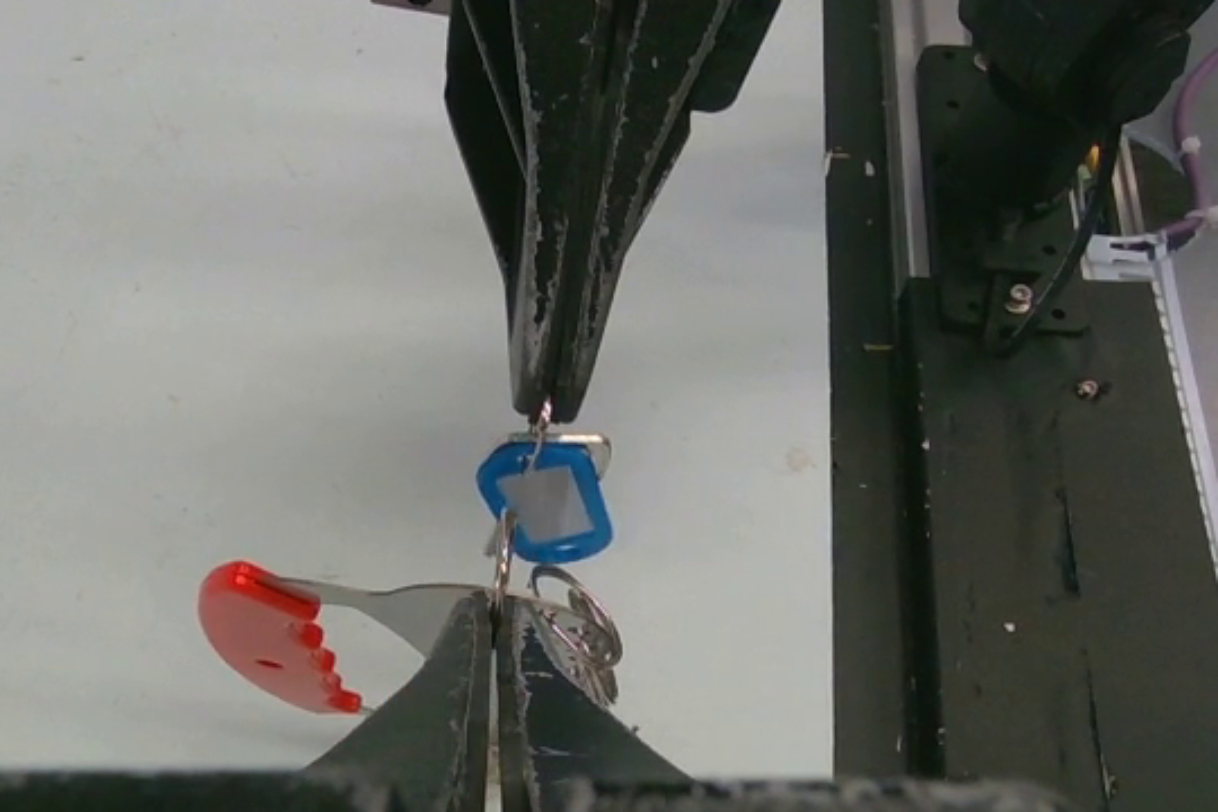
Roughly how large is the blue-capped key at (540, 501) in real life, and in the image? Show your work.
True size ≈ 2.0 cm
Edge pixels: (494, 513), (599, 488)
Apparent size = sqrt((599 - 494)^2 + (513 - 488)^2) = 108 px
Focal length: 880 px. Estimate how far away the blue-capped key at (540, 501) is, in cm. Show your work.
Distance = focal length * true size / apparent size = 880 * 2.0 / 108 = 16.3 cm
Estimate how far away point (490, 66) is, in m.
0.141
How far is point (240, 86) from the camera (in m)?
0.540
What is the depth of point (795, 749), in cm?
35.9
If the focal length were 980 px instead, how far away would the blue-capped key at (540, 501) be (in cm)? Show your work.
Distance = focal length * true size / apparent size = 980 * 2.0 / 108 = 18.1 cm
